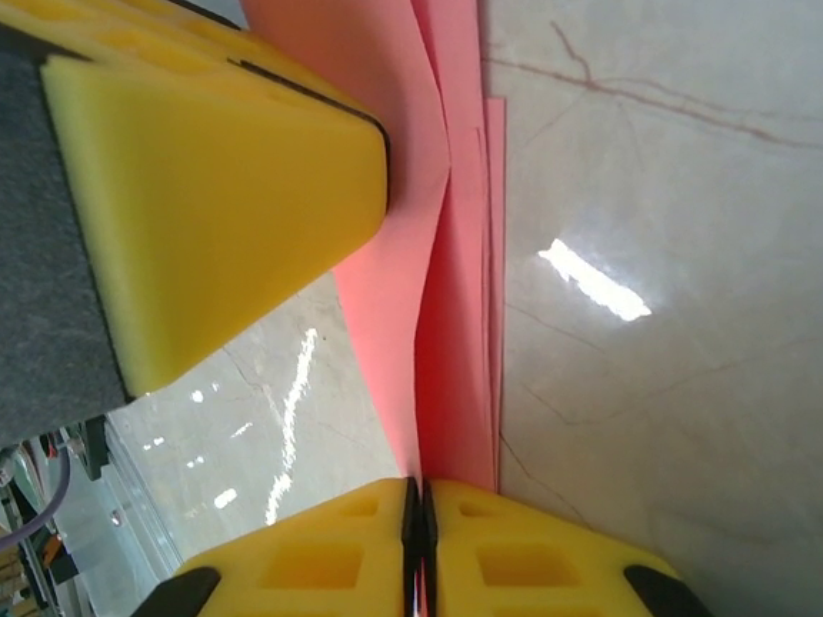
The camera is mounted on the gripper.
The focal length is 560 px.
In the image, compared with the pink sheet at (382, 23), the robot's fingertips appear lower.
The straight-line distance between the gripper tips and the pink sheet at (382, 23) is 7.3 centimeters.
